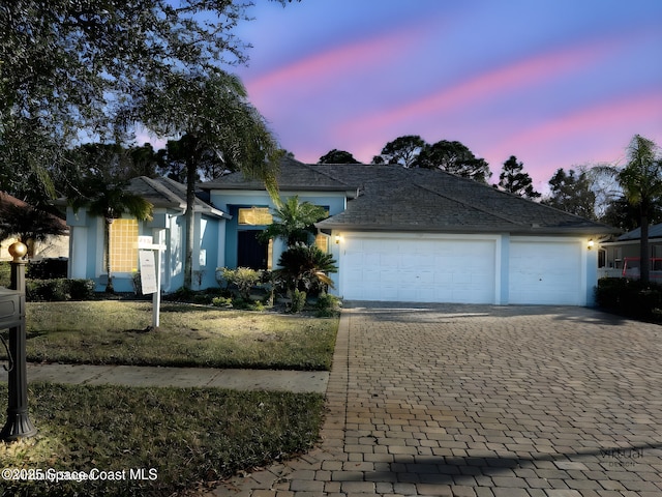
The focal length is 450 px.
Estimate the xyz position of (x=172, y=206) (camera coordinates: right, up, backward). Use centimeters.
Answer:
(-523, 138, -1480)

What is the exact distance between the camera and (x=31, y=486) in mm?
3248

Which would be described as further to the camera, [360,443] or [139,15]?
[139,15]

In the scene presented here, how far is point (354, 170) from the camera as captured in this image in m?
21.3

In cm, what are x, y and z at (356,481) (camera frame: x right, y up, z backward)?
(19, -179, -344)

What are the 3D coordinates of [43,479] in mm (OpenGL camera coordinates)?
(-2128, -1714, -3328)

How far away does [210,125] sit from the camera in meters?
7.18

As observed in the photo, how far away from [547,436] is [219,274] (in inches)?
570

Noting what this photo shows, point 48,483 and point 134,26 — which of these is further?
point 134,26

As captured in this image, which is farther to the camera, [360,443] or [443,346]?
[443,346]

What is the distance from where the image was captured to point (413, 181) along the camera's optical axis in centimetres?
2006

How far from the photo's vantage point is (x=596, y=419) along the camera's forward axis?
487 cm

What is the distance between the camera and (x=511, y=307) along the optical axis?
47.5ft

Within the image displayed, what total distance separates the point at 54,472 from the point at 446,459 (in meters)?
3.14

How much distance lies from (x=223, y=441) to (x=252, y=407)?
2.97 feet

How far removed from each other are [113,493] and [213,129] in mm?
5444

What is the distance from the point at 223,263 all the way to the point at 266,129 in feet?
34.6

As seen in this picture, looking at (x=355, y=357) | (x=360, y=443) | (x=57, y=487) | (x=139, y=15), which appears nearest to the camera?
(x=57, y=487)

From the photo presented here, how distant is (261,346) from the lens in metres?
8.05

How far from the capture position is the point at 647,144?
1506cm

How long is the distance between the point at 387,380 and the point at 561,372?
2.76 meters

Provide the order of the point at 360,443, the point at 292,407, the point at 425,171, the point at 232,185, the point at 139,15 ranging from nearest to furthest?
the point at 360,443 → the point at 292,407 → the point at 139,15 → the point at 232,185 → the point at 425,171

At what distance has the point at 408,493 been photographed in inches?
130
